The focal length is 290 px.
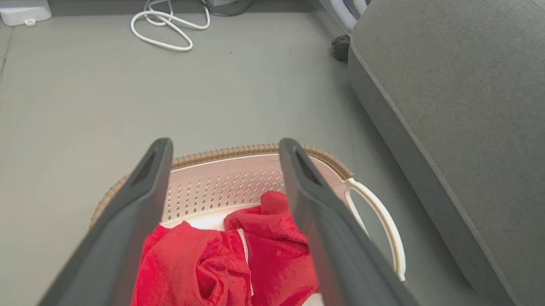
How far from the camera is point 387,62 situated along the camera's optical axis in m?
0.493

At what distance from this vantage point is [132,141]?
1.475ft

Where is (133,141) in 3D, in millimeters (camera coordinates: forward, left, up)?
(450, 230, 17)

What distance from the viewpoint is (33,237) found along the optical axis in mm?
343

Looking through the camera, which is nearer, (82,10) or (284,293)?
(284,293)

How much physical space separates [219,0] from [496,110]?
600 mm

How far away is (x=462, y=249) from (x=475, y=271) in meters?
0.031

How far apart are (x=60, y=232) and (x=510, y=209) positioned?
563 millimetres

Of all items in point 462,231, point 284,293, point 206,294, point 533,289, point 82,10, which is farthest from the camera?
point 82,10

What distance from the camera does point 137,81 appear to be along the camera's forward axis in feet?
1.673

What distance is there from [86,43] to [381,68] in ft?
1.862

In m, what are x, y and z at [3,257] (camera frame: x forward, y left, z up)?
(0.322, 0.337, -0.135)

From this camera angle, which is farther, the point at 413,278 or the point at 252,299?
the point at 413,278

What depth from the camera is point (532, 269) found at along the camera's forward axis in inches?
13.90

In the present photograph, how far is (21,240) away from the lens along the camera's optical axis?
337 millimetres

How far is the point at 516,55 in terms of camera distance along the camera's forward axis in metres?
0.341

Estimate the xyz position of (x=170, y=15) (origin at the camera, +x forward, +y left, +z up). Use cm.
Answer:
(59.8, 22.9, 31.2)

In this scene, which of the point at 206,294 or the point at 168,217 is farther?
the point at 168,217

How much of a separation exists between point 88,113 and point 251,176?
310mm

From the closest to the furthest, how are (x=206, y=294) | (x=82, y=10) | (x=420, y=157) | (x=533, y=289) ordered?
(x=206, y=294)
(x=533, y=289)
(x=420, y=157)
(x=82, y=10)

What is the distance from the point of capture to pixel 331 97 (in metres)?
0.648

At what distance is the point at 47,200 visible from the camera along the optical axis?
36.8 cm

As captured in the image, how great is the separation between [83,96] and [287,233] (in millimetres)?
421
